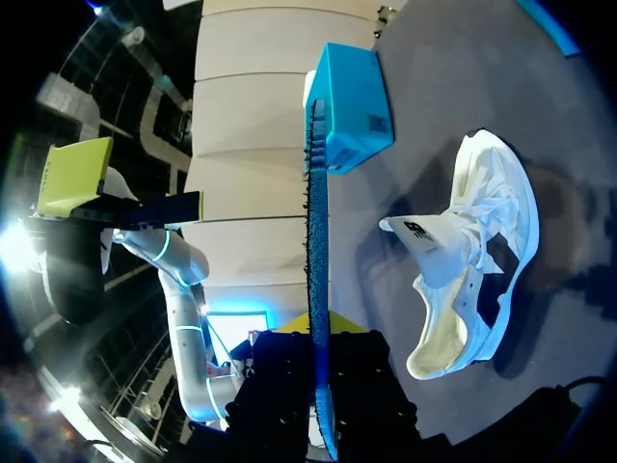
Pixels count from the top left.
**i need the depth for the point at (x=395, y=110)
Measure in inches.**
~14.3 in

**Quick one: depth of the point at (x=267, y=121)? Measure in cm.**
~164.7 cm

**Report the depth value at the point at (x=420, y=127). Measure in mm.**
~301 mm

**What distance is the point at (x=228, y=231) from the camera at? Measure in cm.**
~159.5 cm

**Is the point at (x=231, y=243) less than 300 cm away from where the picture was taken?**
yes

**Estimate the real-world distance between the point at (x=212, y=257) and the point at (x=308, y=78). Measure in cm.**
~188.3 cm

